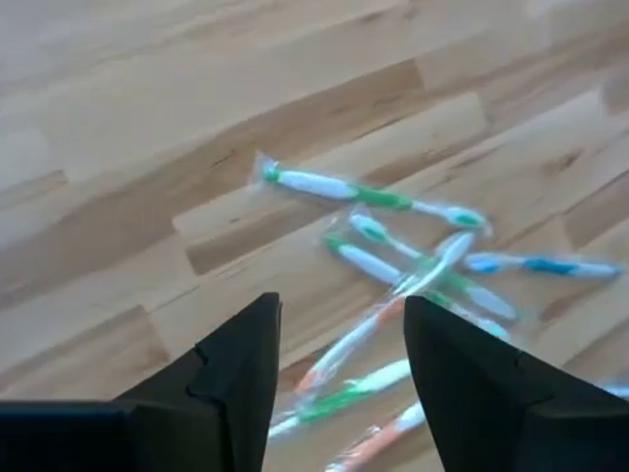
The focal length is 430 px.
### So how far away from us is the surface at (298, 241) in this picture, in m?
About 0.313 m.

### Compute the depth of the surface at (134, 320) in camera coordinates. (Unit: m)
About 0.274 m.

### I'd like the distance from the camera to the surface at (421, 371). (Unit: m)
About 0.094 m.

